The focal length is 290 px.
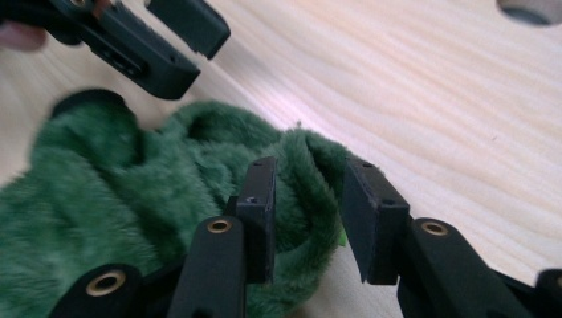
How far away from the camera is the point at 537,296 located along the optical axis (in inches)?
2.18

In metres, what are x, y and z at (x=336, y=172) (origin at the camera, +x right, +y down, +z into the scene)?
(0.022, 0.006, 0.115)

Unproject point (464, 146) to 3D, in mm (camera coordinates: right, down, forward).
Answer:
(108, -7, 168)

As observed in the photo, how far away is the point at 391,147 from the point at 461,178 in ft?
0.134

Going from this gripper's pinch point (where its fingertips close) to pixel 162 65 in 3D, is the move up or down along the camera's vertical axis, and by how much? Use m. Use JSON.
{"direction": "up", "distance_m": 0.046}

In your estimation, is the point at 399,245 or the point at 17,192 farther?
the point at 17,192

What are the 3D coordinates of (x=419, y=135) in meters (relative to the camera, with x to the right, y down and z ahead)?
(0.084, -0.014, 0.174)

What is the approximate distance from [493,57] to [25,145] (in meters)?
0.328

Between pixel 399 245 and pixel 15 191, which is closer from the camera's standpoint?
pixel 399 245

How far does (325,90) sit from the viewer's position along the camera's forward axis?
19.6cm

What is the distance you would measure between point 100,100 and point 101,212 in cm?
9.1

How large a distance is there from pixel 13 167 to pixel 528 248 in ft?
1.002

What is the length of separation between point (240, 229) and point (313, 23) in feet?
0.679

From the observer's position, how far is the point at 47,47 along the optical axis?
245 millimetres

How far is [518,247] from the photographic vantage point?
0.141 meters

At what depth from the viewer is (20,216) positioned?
0.096m

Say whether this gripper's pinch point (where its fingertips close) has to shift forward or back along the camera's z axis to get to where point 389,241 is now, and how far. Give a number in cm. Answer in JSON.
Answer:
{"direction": "back", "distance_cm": 4.0}

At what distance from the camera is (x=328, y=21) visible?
22.7cm

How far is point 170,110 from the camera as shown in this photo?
19.9 cm

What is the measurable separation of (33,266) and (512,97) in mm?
252

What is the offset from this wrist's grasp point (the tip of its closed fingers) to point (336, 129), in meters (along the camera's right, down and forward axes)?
(0.026, -0.025, 0.069)

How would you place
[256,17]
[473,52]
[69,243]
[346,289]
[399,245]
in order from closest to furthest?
[399,245], [69,243], [346,289], [473,52], [256,17]

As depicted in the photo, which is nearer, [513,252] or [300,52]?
[513,252]

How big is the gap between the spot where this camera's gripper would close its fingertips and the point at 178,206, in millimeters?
51

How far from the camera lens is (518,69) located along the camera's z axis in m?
0.190

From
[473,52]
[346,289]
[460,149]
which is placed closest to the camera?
[346,289]

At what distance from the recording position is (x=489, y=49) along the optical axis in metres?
0.200
